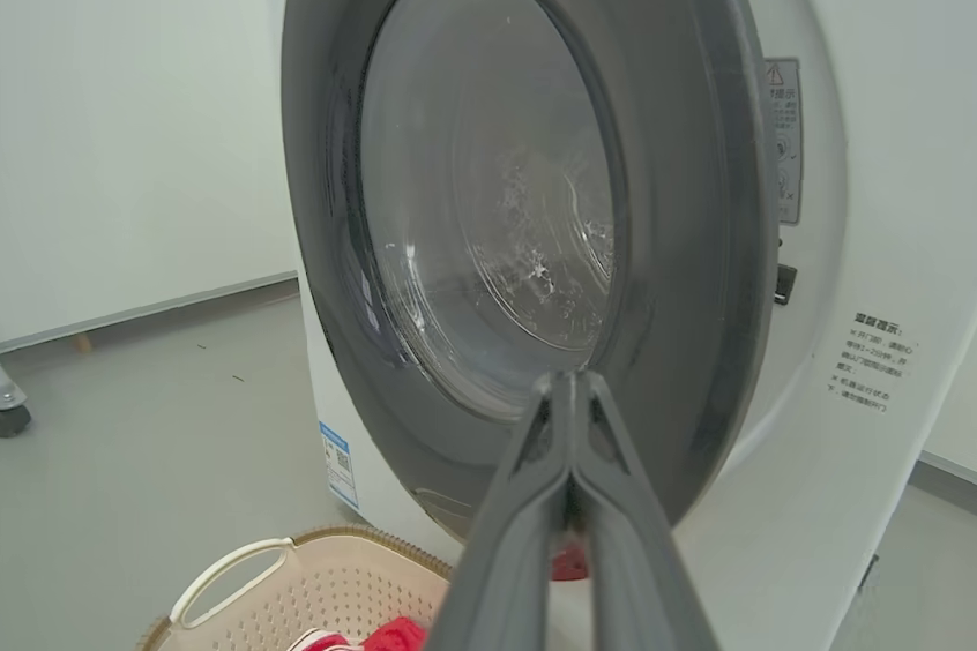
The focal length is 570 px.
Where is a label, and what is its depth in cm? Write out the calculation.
Pixel: (781, 67)
Endpoints: (780, 59), (793, 224)
Span in the image = √((793 − 780)² + (224 − 59)²) = 166 px
Physical span ≈ 8.1 cm
Depth = focal length × physical span / span in the image = 570 × 8.1 / 166 = 27.8 cm
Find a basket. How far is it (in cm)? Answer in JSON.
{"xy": [349, 577], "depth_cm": 58.1}
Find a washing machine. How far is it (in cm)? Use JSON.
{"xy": [827, 55], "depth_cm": 26.0}
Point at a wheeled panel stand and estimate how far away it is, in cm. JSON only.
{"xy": [6, 416], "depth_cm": 91.6}
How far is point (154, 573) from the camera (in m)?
0.697
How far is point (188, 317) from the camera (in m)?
1.352
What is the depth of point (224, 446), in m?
0.931
